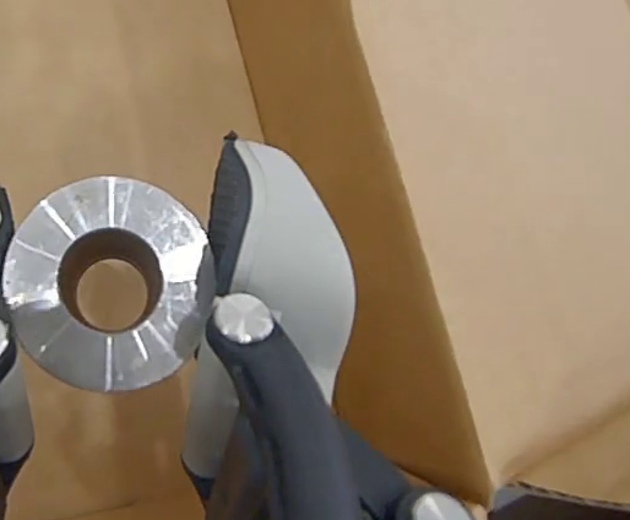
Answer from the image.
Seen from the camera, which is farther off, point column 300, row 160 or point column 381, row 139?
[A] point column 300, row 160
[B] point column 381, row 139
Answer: A
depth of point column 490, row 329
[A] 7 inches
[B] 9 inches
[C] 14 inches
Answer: A
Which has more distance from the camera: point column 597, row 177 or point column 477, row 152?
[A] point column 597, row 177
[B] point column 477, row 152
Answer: A
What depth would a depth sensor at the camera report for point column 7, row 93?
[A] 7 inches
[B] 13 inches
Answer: A
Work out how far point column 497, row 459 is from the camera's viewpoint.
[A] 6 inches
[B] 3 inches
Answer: A
